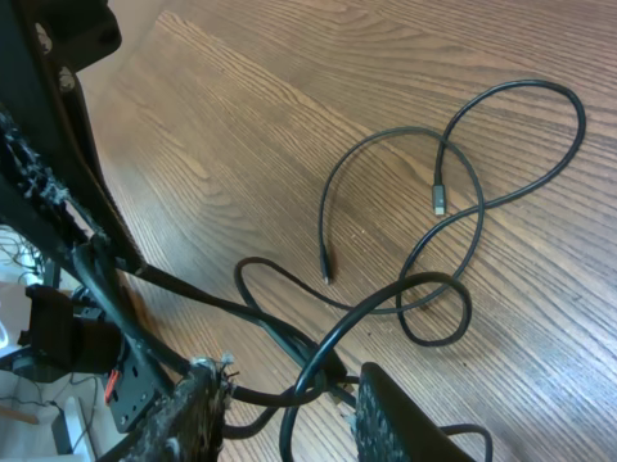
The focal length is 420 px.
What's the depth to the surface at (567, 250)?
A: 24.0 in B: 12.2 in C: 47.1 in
B
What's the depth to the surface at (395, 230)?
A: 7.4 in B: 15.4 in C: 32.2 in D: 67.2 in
B
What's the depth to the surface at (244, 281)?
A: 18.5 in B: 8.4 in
A
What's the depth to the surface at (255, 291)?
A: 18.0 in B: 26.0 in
A
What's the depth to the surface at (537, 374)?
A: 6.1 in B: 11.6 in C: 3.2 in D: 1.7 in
B
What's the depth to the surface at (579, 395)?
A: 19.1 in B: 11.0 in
B
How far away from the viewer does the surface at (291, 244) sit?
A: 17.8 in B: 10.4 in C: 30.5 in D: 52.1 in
A
